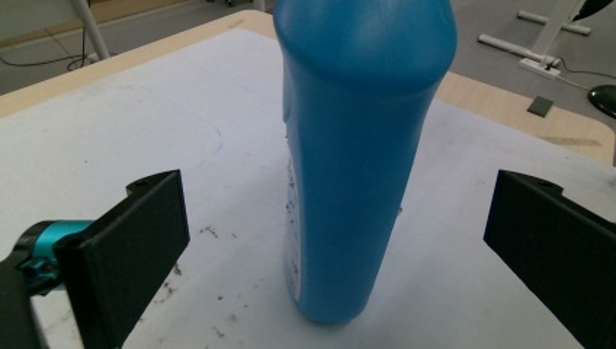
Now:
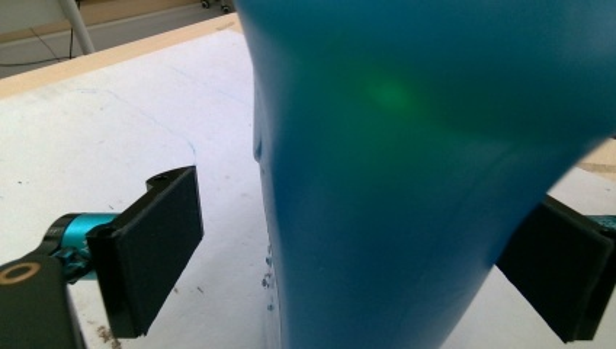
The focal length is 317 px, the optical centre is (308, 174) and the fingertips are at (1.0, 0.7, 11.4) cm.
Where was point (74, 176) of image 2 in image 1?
[128, 156]
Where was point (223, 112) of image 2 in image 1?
[241, 102]
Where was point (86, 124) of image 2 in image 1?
[129, 114]
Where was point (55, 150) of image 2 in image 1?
[109, 136]
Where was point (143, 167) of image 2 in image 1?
[179, 149]
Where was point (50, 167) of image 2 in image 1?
[107, 150]
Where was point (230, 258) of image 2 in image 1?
[255, 213]
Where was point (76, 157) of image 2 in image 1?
[126, 141]
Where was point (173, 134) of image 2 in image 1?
[201, 121]
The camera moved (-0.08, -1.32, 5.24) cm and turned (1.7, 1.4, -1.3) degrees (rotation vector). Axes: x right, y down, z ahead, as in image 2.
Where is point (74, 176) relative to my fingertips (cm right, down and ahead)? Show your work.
Match in image 1: (128, 156)
Lens distortion: small
Without the rotation = (128, 156) rotated by (-1.7, -1.4, 1.3) degrees = (118, 161)
Shift in x = 118 - 74 = 44 px
Pixels from centre = 118 - 308 = -190 px
Depth = (focal length · move right - pixels from centre · move ahead) / shift = (317 · (-0.08) - (-190) · 5.24) / 44 = (-25.36 - (-995.6)) / 44 = 970.24 / 44 = 22.1 cm
Right of the camera ≈ -16.5 cm
Down from the camera ≈ 0.2 cm
Offset = (right, down, depth) - fingertips = (-16.5, 0.2, 22.1) - (1.0, 0.7, 11.4) = (-17.5, -0.5, 10.7) cm
Between the fingers? no
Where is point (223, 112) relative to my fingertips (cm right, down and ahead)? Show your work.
Match in image 1: (241, 102)
Lens distortion: small
Without the rotation = (241, 102) rotated by (-1.7, -1.4, 1.3) degrees = (235, 110)
Shift in x = 235 - 223 = 12 px
Pixels from centre = 235 - 308 = -73 px
Depth = (focal length · move right - pixels from centre · move ahead) / shift = (317 · (-0.08) - (-73) · 5.24) / 12 = (-25.36 - (-382.52)) / 12 = 357.16 / 12 = 29.8 cm
Right of the camera = (x - centre x) · depth / focal length = (223 - 308) · 29.8 / 317 = -8.0 cm
Down from the camera = (y - centre y) · depth / focal length = (112 - 174) · 29.8 / 317 = -5.8 cm
Offset = (right, down, depth) - fingertips = (-8.0, -5.8, 29.8) - (1.0, 0.7, 11.4) = (-9.0, -6.5, 18.4) cm
Between the fingers? no
